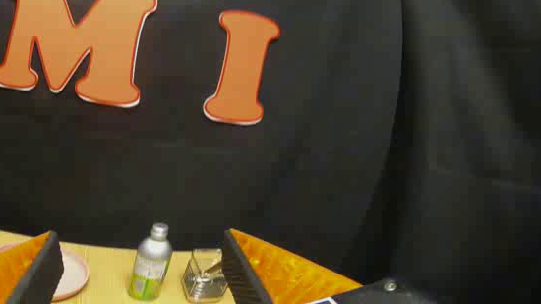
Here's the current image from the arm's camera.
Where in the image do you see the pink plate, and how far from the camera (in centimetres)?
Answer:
(72, 274), 48.3 cm
